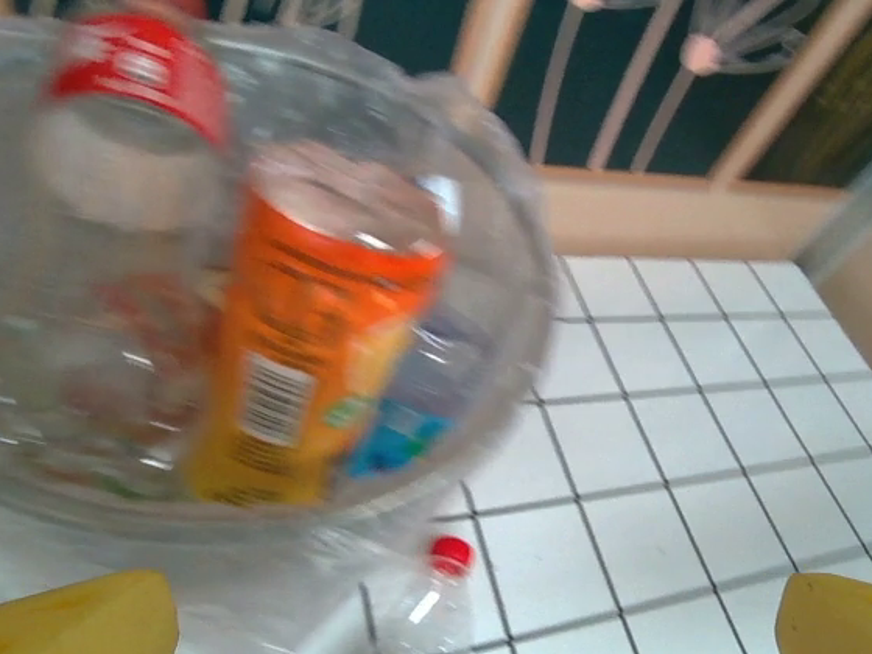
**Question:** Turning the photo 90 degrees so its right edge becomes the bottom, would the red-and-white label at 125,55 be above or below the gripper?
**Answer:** above

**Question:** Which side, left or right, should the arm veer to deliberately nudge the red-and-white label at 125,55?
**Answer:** left

